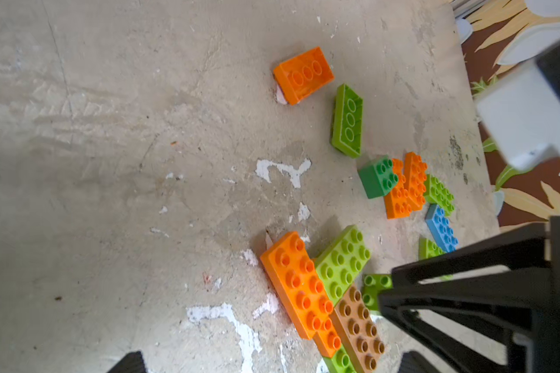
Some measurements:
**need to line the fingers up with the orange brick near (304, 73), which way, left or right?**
right

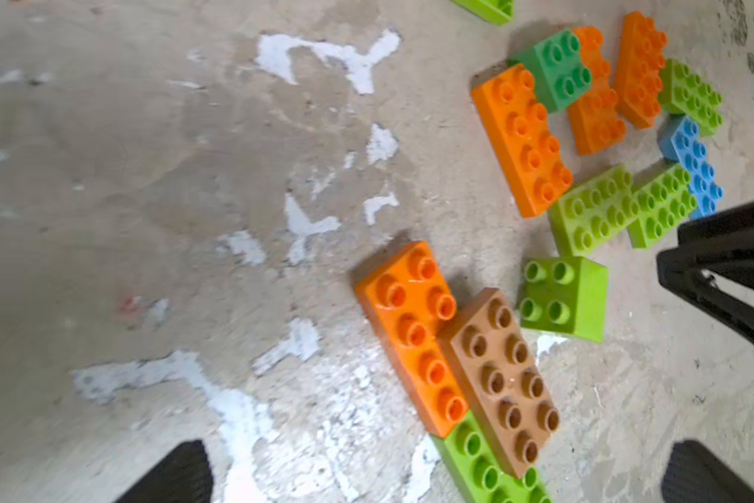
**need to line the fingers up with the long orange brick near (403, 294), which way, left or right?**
left

